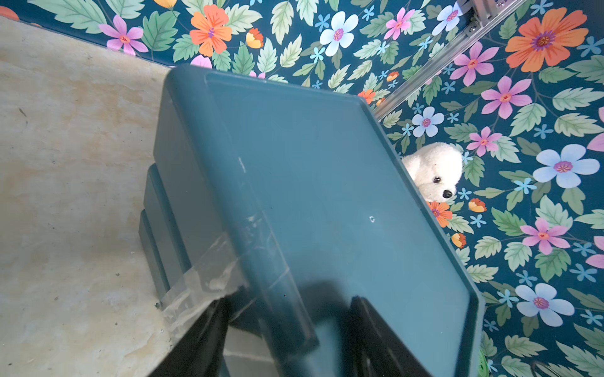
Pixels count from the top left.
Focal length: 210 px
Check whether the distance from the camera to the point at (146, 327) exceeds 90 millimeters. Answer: yes
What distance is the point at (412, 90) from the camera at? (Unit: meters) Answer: 0.678 meters
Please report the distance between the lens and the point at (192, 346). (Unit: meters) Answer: 0.066 meters
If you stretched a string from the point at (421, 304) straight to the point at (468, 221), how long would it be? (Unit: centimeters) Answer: 62.4 centimeters
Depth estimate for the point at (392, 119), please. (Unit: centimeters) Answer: 74.6 centimeters
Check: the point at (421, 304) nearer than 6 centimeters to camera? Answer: no
